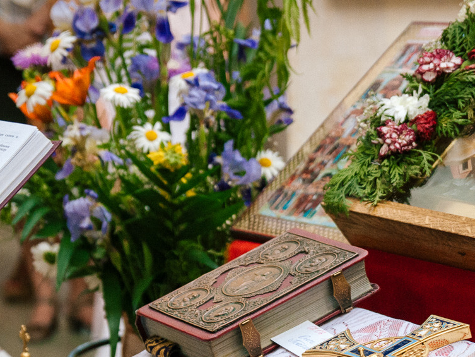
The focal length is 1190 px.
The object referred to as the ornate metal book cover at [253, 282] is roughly 0.3 m long.
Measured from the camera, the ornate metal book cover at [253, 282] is 1.5 m away.
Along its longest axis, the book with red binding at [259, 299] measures 0.3 m.
